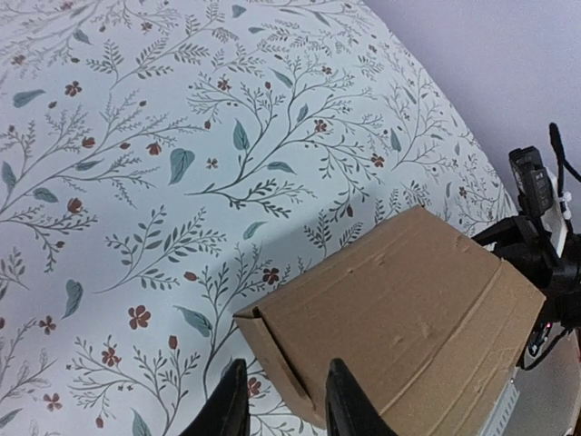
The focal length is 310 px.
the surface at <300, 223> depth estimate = 26.4 cm
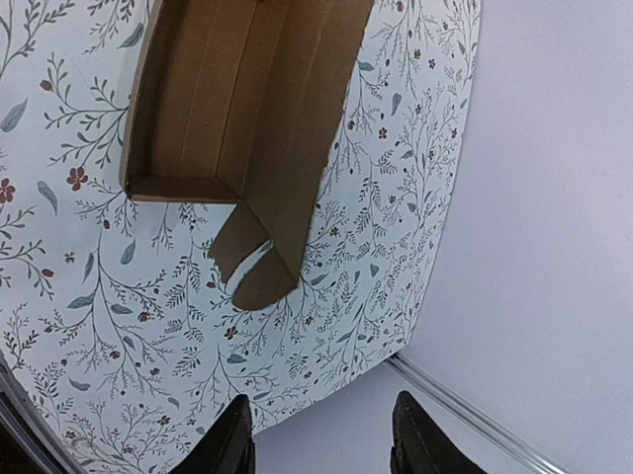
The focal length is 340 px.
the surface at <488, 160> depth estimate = 53.9 cm
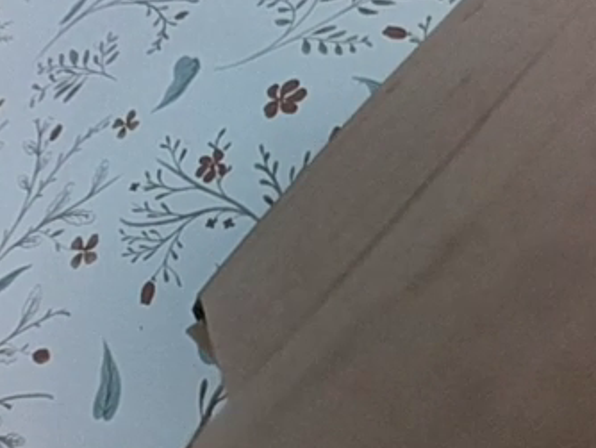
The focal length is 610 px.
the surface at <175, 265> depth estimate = 20.4 cm
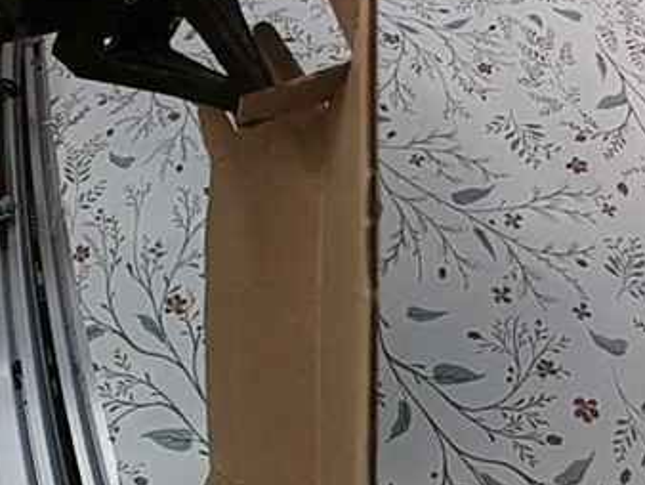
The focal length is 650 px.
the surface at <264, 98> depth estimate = 22.9 cm
